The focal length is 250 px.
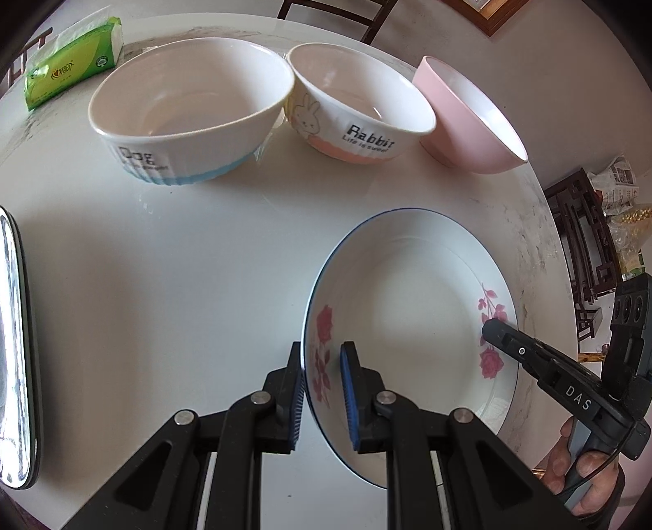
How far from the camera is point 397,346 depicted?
14.5 cm

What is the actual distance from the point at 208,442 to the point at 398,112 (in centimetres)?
24.6

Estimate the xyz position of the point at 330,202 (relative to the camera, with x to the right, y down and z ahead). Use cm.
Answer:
(0.3, -4.3, 16.9)

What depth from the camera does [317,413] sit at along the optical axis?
0.090 meters

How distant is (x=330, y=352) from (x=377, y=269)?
0.189 ft

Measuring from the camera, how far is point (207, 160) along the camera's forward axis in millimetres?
101

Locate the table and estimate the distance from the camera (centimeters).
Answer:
(163, 285), 11.3 centimeters

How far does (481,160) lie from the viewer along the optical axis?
0.189m

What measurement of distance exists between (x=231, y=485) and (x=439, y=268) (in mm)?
174

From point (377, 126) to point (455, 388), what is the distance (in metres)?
0.181

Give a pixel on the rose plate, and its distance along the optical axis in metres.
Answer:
(414, 326), 0.153 metres

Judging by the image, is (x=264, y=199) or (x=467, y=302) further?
(x=467, y=302)

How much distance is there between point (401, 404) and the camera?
71mm

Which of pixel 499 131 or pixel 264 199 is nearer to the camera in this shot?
pixel 264 199

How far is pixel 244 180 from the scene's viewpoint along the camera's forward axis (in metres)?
0.151

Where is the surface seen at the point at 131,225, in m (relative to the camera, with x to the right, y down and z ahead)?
(-0.114, -0.025, 0.115)

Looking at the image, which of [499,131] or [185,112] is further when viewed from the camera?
[499,131]

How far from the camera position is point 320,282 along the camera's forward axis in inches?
4.50

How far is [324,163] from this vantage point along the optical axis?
0.180 metres
